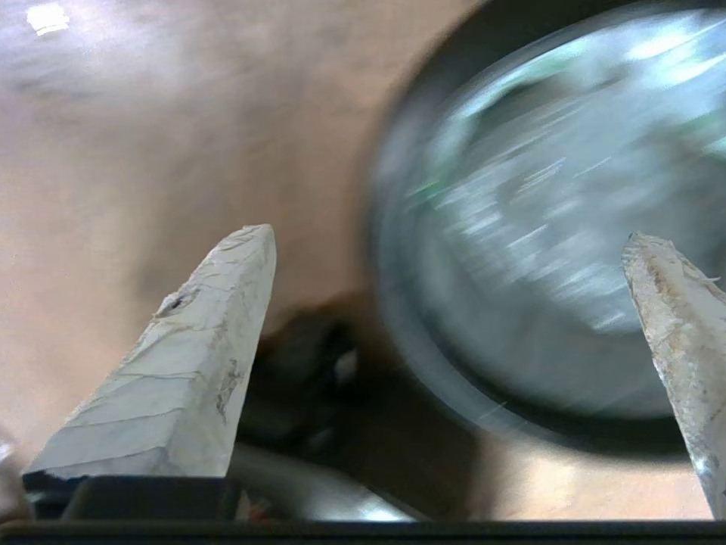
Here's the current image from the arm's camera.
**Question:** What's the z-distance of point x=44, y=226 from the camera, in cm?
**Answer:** approximately 80.5 cm

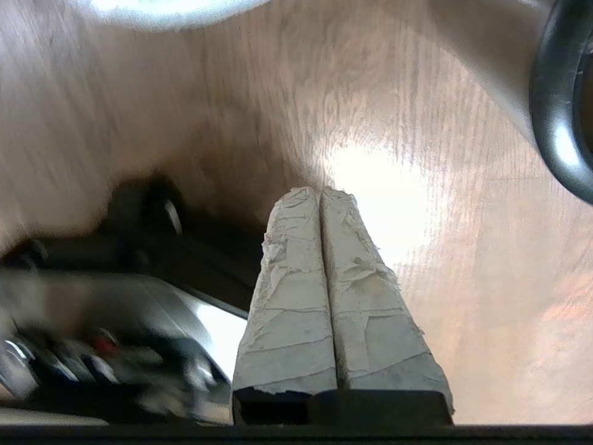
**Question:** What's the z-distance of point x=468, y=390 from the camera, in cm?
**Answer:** approximately 93.4 cm

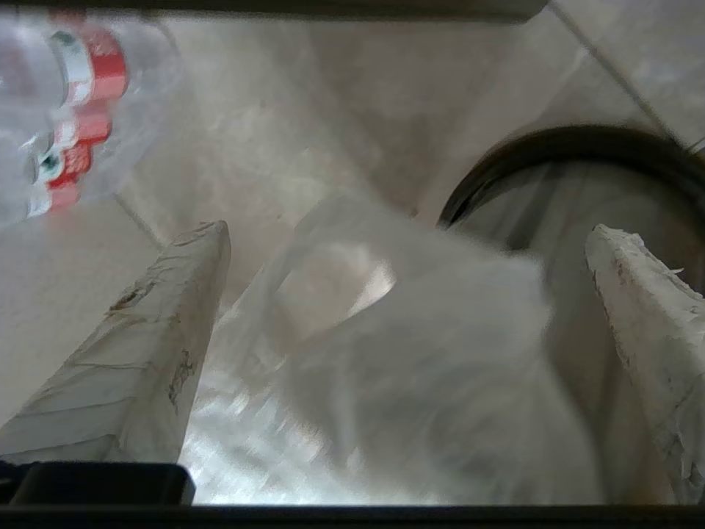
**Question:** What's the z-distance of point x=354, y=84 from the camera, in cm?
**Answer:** approximately 41.0 cm

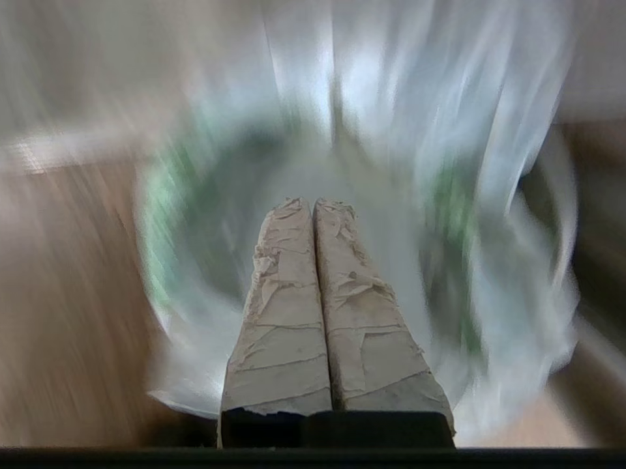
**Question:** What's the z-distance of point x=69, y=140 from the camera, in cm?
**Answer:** approximately 50.6 cm

